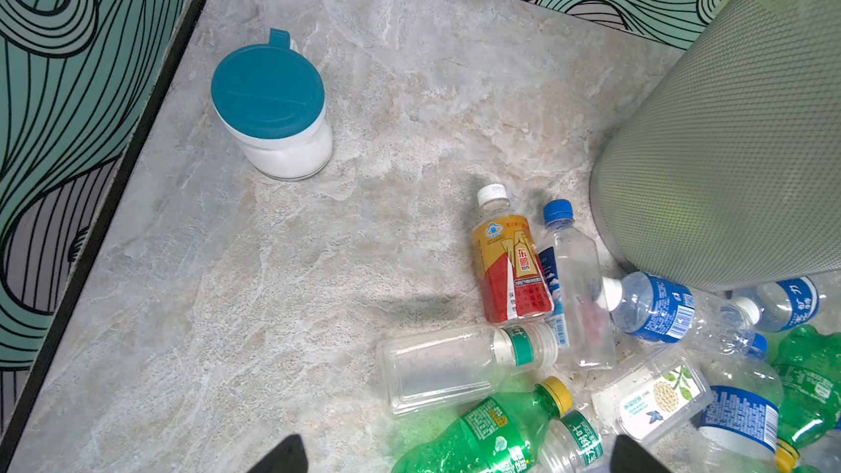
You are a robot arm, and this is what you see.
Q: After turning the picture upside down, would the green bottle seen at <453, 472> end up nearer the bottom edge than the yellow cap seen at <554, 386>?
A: no
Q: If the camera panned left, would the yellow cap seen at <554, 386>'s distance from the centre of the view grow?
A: yes
